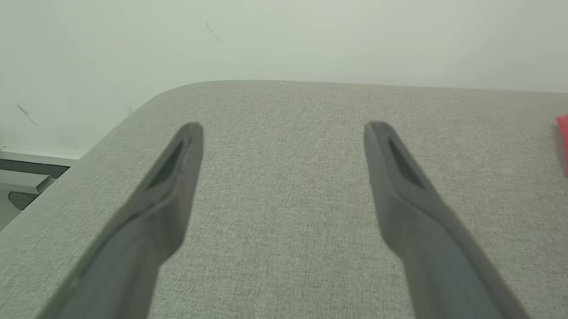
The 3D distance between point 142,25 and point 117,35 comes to 6 cm.
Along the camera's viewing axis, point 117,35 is 72 cm out.
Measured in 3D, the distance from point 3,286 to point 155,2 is 54 cm.
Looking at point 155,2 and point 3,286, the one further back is point 155,2.
